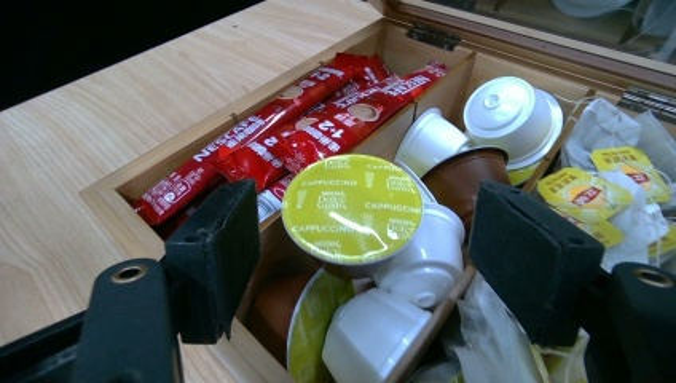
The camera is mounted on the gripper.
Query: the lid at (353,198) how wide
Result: Maybe 5.2 centimeters.
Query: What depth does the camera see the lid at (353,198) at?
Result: The depth is 13.0 centimeters.
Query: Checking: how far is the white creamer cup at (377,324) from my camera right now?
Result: Close to 12.5 centimeters.
